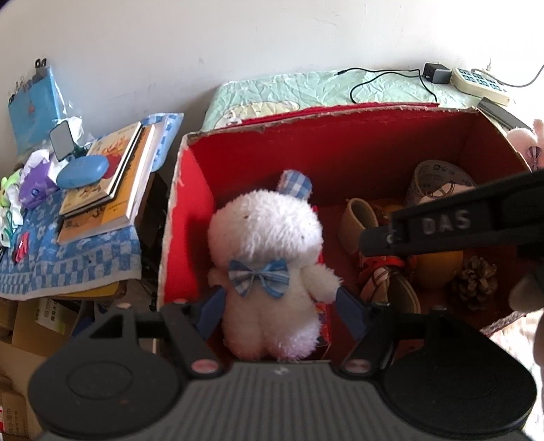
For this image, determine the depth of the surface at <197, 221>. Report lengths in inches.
~7.8 in.
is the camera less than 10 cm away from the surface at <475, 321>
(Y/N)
N.
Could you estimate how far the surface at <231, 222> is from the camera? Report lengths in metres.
~0.162 m.
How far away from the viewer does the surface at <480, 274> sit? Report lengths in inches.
~7.0 in.
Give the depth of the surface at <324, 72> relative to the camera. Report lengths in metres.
~0.512 m.
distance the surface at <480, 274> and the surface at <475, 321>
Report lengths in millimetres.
~50 mm.
